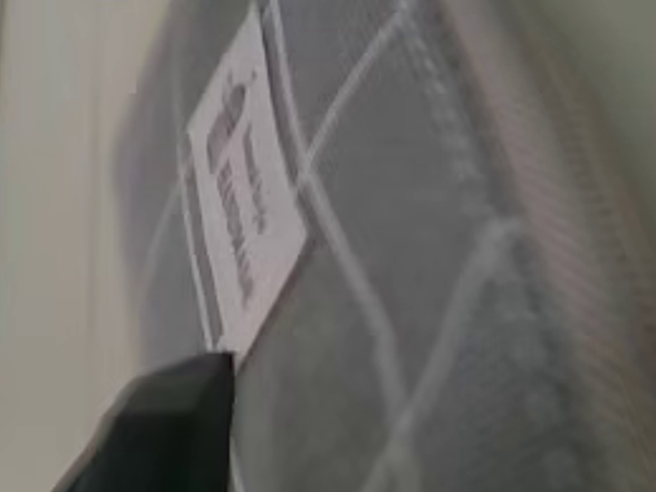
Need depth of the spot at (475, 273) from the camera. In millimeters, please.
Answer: 85 millimeters
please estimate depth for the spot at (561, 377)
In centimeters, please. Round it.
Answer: 8 centimeters
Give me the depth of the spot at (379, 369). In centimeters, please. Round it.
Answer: 10 centimeters
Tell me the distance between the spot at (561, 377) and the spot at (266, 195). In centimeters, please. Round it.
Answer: 7 centimeters
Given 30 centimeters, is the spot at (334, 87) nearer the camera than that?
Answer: Yep
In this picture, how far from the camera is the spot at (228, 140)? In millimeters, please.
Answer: 158 millimeters
